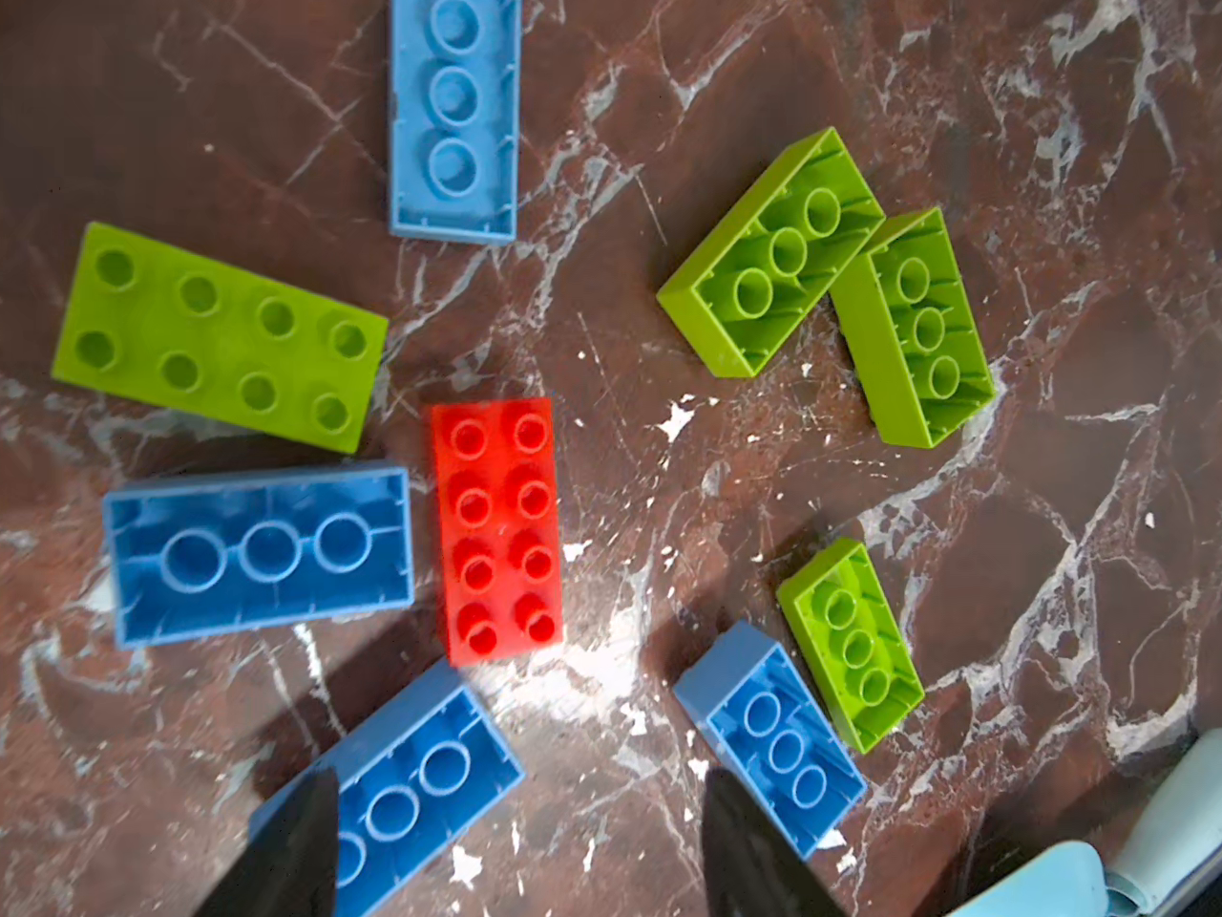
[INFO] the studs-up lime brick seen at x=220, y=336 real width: 3.2 centimetres
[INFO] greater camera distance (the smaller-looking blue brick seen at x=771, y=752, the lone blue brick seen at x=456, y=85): the smaller-looking blue brick
